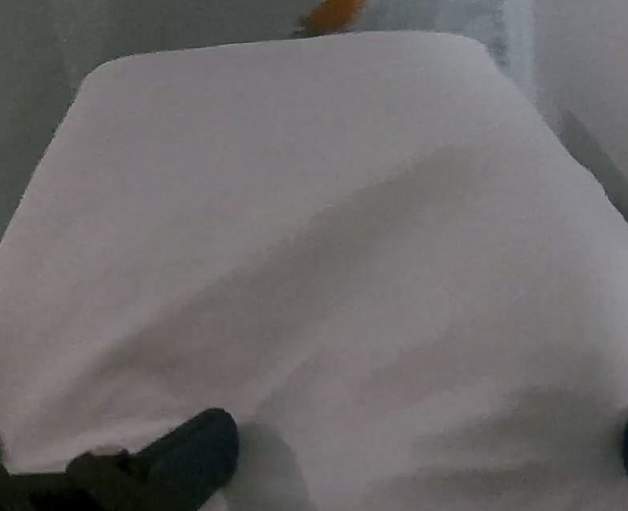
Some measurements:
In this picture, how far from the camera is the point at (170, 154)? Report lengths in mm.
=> 168 mm
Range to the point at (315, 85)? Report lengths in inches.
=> 6.8 in
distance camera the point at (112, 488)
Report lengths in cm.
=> 7.9 cm
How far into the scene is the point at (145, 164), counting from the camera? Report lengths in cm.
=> 16.8 cm
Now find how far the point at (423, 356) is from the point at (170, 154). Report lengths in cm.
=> 9.2 cm
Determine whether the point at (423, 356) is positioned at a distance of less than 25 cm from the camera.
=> yes
